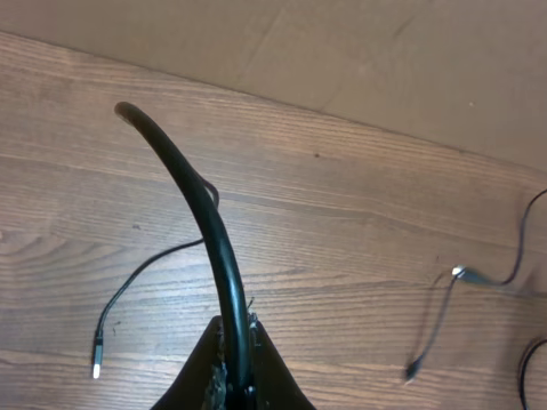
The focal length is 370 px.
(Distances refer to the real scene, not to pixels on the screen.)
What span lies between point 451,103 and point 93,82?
0.525 metres

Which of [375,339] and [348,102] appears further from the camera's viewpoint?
[348,102]

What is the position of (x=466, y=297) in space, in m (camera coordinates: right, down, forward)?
(0.313, 0.151, 0.631)

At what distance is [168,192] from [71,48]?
23.6 centimetres

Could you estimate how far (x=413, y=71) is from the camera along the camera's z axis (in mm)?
524

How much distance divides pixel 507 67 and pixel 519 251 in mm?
359

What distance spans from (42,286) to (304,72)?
429 mm

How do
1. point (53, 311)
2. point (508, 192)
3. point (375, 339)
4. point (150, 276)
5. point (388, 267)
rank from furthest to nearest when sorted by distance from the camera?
point (508, 192) > point (388, 267) > point (375, 339) > point (150, 276) > point (53, 311)

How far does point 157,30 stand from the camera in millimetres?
451

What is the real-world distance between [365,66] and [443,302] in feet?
1.256

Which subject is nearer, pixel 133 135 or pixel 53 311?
pixel 53 311

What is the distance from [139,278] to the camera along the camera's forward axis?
434 millimetres

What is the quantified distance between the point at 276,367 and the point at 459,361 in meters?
0.631

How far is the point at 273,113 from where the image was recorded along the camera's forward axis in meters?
0.578

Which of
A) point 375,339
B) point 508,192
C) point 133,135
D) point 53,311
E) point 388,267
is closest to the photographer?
point 53,311

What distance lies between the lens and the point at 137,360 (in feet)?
1.344

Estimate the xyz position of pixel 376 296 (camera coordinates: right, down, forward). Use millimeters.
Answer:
(150, 135, 562)

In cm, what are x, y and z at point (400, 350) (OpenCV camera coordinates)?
(18.2, 21.1, 55.3)

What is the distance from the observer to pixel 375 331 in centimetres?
54.5

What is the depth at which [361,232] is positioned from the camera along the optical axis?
58.2 cm

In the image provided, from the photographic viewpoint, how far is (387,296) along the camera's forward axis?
0.570 metres

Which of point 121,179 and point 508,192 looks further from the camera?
point 508,192

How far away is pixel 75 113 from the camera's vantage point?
1.491 ft
